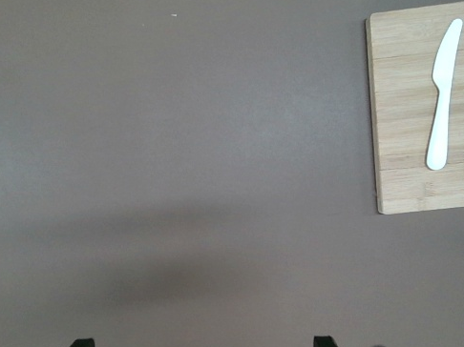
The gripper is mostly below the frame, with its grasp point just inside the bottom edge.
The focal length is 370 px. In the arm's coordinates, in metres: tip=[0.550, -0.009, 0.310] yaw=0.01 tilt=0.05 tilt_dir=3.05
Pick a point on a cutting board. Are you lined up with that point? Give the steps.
Cutting board: at (403, 37)
Spot straight below the gripper: (229, 227)
Offset right in the image ≈ 0.206 m
Offset up in the image ≈ 0.225 m
Image right, in the arm's axes = (cos(yaw), sin(yaw)) = (cos(0.01), sin(0.01)) = (1.000, 0.010)
Image up, in the arm's axes = (-sin(yaw), cos(yaw)) = (-0.010, 1.000)
Move = offset right × image right + offset up × image up = 0.206 × (1.000, 0.010) + 0.225 × (-0.010, 1.000) = (0.204, 0.227) m
New position = tip + move = (0.550, -0.009) + (0.204, 0.227) = (0.754, 0.218) m
Length of the move = √(0.204² + 0.227²) = 0.305 m
Lined up (within 0.02 m)? 0.305 ≥ 0.02, so no
